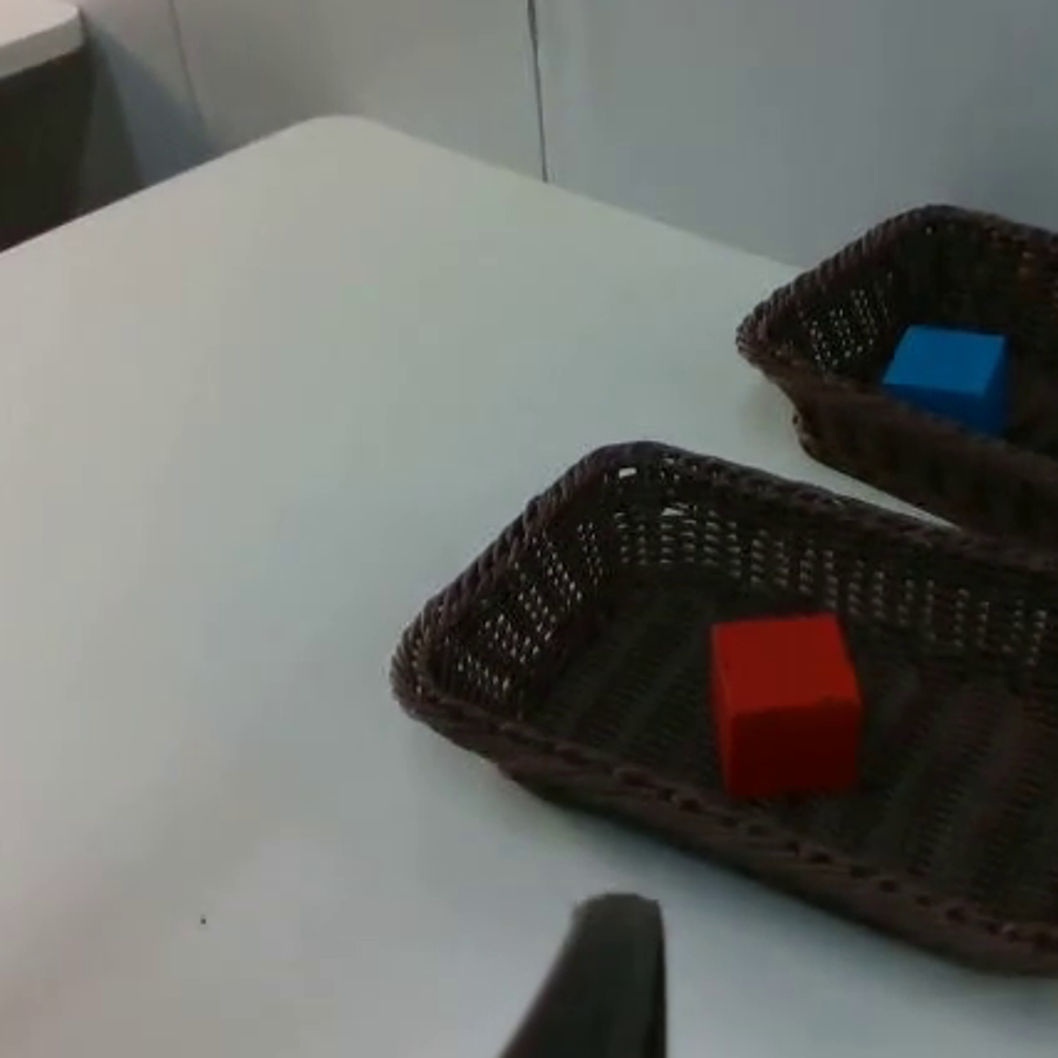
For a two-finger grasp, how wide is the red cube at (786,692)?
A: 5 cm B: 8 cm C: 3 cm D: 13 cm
A: 5 cm
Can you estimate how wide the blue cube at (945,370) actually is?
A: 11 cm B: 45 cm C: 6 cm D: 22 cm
C: 6 cm
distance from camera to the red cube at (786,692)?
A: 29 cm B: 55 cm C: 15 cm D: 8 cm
B: 55 cm
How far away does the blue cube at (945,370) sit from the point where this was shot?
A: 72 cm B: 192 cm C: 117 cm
A: 72 cm
